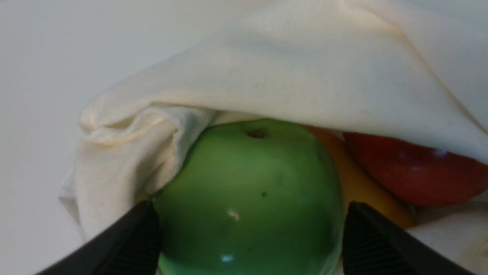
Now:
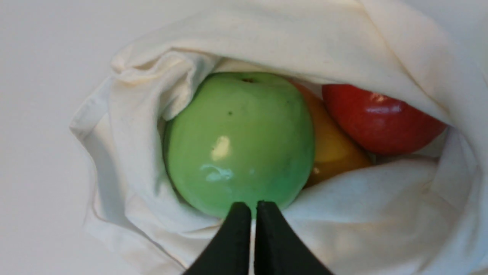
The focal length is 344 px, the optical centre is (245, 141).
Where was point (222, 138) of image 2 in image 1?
moved
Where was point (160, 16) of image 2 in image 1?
[141, 66]
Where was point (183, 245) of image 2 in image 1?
out of view
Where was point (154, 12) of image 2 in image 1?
[135, 62]
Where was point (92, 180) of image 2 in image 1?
hidden
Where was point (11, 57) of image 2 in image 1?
out of view
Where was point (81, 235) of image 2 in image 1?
out of view
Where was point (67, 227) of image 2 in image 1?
out of view
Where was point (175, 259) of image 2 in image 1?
out of view
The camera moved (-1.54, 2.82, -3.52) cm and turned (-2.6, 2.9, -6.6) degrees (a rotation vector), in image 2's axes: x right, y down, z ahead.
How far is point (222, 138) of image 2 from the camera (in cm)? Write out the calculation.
In image 1: it moved, so can't triangulate
Depth by eye ≈ 15.8 cm
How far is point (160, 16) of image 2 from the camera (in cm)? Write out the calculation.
In image 1: (141, 66)
Lens distortion: small
Without the rotation = (141, 66) rotated by (2.6, -2.9, 6.6) degrees = (131, 35)
Parallax in x = 131 − 160 = -29 px
Pixels from centre = 131 − 245 = -114 px
Depth = (focal length × move right − pixels from centre × move ahead) / parallax = (344 × (-1.54) − (-114) × (-3.52)) / (-29) = (-529.76 − 401.28) / (-29) = -931.04 / (-29) = 32.1 cm
